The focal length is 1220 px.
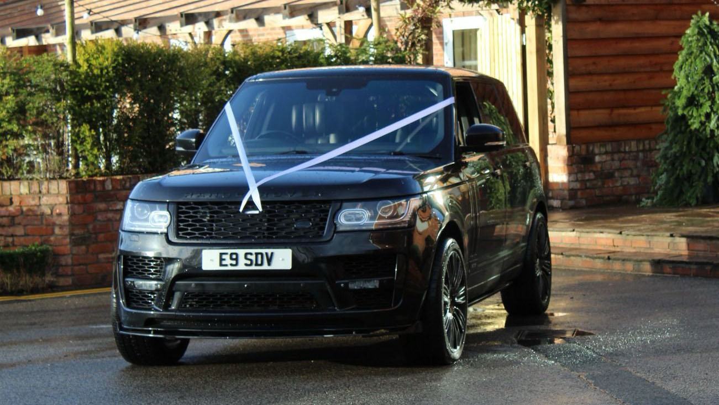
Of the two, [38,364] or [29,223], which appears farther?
[29,223]

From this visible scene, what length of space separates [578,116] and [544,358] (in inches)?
407

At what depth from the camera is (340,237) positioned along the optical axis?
6562mm

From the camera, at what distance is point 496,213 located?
8336mm

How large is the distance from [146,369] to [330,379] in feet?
3.97

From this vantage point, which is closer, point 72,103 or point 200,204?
point 200,204

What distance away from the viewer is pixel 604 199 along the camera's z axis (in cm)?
1752

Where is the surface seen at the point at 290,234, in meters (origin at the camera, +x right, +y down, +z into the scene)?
(-0.37, 0.17, 6.60)

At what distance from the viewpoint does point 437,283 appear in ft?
22.5

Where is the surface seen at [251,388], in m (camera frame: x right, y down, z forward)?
(-0.58, 1.00, 6.54)

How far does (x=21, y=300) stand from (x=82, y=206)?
1.23 m

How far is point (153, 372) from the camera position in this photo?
718 centimetres

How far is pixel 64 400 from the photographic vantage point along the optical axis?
6367 millimetres

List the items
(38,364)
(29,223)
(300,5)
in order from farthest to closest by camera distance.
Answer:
(300,5), (29,223), (38,364)

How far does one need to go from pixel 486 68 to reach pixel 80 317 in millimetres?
11395

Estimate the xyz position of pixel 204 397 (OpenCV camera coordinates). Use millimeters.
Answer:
(-812, 1018, 6352)

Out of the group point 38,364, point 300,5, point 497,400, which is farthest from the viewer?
point 300,5

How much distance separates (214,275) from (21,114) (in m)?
6.08

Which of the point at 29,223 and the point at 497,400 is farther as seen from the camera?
the point at 29,223

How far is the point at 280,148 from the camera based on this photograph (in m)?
7.84

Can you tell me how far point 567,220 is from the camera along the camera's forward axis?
49.8 feet

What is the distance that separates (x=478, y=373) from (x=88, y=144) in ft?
21.1

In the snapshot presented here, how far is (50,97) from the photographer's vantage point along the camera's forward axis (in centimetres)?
1205
